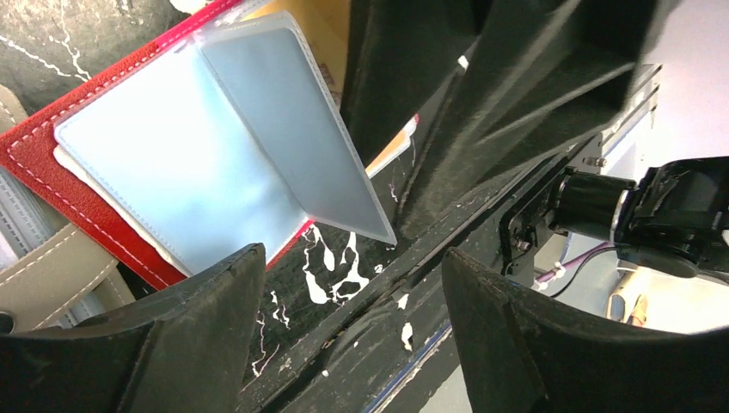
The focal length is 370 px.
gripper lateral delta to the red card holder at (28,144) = 90 mm to the left
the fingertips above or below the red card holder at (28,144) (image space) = below
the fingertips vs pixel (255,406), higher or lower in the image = higher
